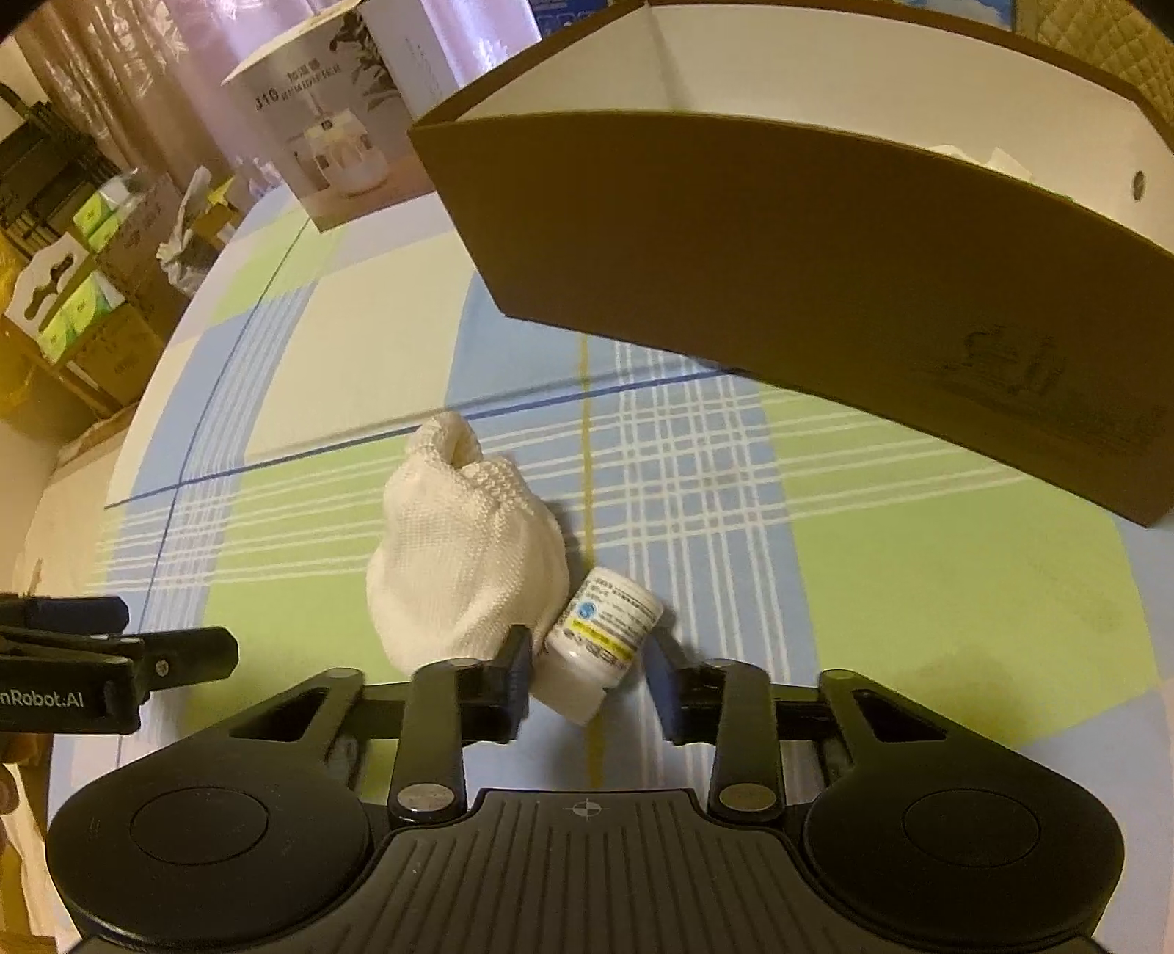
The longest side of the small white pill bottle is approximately 4.7 cm.
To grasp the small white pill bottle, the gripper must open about 2.6 cm.
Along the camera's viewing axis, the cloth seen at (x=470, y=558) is 16.3 cm out.
